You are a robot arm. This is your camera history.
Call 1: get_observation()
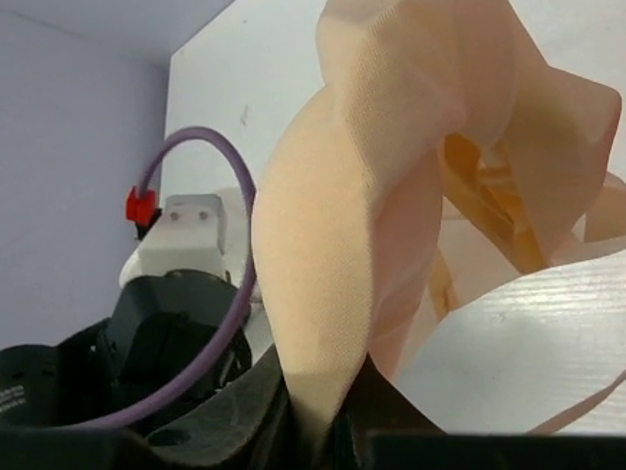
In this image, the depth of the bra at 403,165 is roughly 8.8 cm.
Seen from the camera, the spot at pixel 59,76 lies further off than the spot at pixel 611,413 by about 55.8 cm.
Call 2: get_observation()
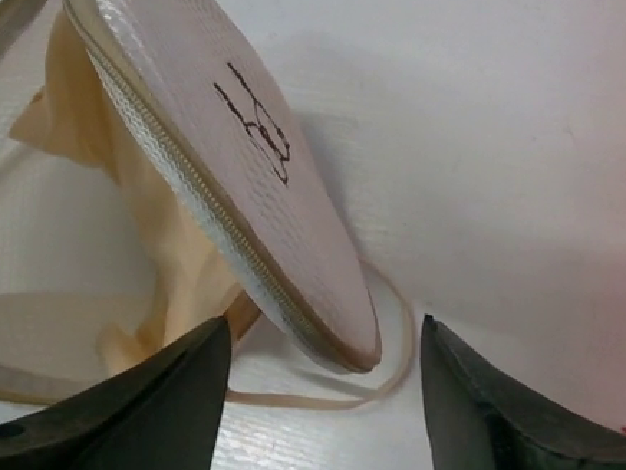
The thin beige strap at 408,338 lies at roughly 26.8 cm from the camera.
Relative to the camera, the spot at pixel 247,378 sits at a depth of 28.1 cm.
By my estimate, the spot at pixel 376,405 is 26.5 cm from the camera.
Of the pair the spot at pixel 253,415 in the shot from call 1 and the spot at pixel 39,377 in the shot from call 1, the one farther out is the spot at pixel 39,377 in the shot from call 1.
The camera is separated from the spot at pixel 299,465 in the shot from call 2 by 26.7 cm.
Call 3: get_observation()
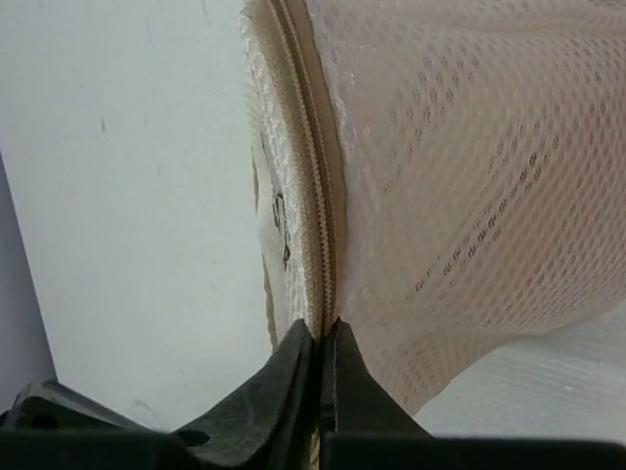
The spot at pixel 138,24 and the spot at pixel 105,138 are 11.1 cm apart.
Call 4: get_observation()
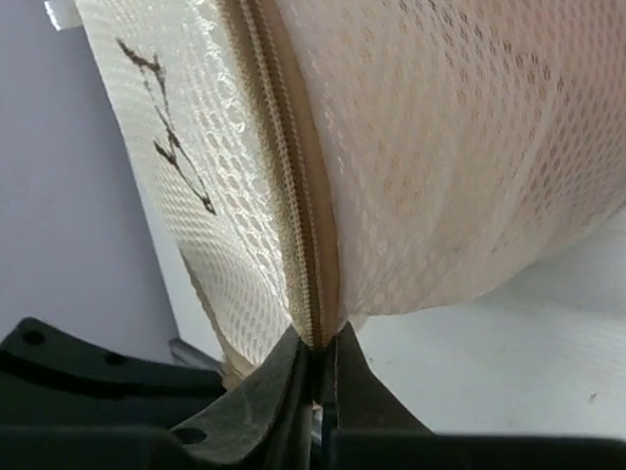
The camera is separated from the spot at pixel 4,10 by 63.0 cm.
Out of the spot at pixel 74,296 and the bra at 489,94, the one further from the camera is the spot at pixel 74,296.
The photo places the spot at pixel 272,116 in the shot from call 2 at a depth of 19.9 cm.
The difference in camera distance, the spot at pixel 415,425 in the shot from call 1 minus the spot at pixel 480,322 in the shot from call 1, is -30.2 cm.
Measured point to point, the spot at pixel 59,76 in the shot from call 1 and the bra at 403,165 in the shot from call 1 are 88.9 cm apart.
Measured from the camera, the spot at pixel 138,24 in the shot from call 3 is 42.7 cm away.
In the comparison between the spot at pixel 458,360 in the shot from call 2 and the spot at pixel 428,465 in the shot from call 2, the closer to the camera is the spot at pixel 458,360 in the shot from call 2.
